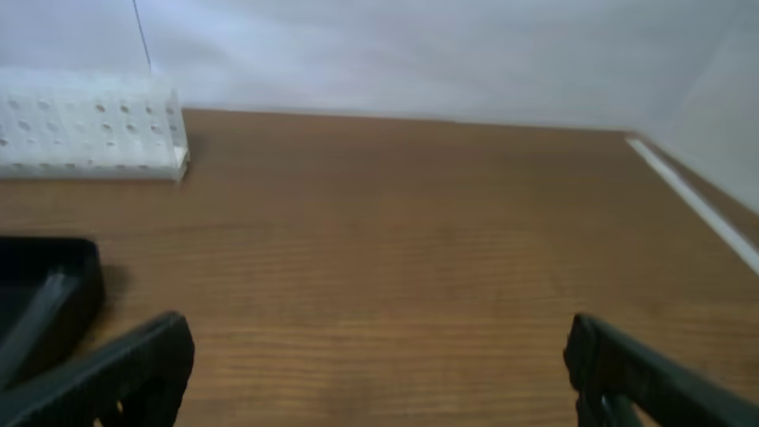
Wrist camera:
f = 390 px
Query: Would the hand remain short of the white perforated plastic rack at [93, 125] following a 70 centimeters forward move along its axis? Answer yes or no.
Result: no
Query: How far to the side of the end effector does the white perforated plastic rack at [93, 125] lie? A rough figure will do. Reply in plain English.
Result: The horizontal offset in the image from the tool tip to the white perforated plastic rack at [93, 125] is 28 centimeters left.
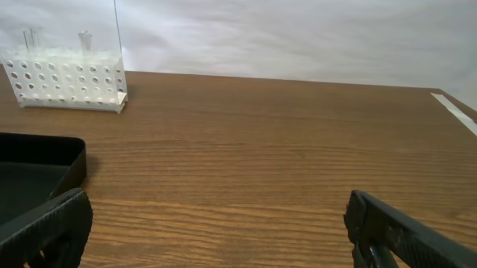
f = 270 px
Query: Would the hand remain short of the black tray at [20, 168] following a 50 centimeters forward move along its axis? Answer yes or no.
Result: no
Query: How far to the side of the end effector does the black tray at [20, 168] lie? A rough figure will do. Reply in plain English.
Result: The horizontal offset in the image from the tool tip to the black tray at [20, 168] is 26 centimeters left.
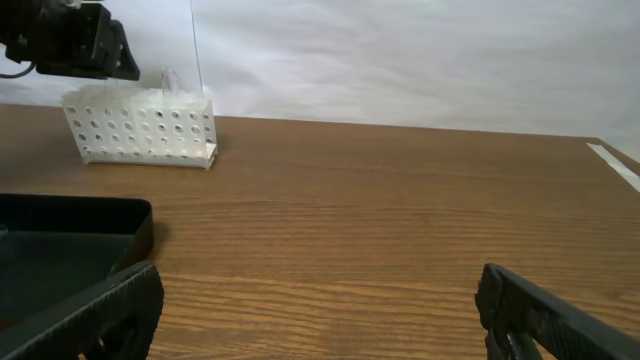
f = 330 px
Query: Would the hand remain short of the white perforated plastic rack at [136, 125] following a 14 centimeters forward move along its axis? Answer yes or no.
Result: yes
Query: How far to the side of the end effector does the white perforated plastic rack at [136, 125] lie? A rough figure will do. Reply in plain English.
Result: The horizontal offset in the image from the tool tip to the white perforated plastic rack at [136, 125] is 25 centimeters left.
